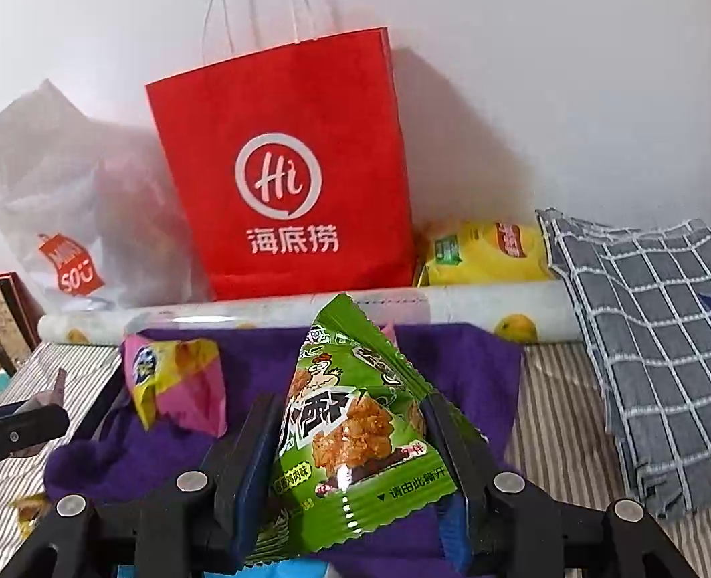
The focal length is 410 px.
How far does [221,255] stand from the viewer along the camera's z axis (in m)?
0.422

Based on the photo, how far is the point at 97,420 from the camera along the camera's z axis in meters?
0.305

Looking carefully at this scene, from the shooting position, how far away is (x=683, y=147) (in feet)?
1.189

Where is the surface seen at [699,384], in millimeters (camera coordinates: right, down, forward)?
(274, 73, 237)

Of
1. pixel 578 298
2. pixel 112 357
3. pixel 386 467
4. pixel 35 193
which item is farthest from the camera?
pixel 112 357

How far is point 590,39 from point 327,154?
31.0 cm

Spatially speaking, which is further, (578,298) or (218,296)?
(218,296)

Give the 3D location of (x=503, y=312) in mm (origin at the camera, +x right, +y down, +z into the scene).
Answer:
(129, 20, 344)

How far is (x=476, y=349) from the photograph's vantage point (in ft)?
1.053

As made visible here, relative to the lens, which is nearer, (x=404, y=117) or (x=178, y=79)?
(x=178, y=79)

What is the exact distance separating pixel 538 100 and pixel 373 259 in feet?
0.818

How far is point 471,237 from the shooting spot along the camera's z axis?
427mm

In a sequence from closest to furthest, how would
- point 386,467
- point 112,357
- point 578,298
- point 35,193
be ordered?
point 386,467 → point 578,298 → point 35,193 → point 112,357

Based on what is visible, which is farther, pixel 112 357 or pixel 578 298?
pixel 112 357

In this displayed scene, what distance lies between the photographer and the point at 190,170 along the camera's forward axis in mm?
368

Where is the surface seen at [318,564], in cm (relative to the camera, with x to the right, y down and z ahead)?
(-1.8, 13.5, 16.9)

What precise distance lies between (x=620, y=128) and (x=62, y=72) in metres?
0.710

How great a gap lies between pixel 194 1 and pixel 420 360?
0.443 meters

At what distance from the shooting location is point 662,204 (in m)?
0.411

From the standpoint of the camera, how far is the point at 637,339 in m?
0.267

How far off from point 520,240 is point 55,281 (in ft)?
1.847

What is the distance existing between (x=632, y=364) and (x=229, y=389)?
330 mm

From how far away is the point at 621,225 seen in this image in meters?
0.441
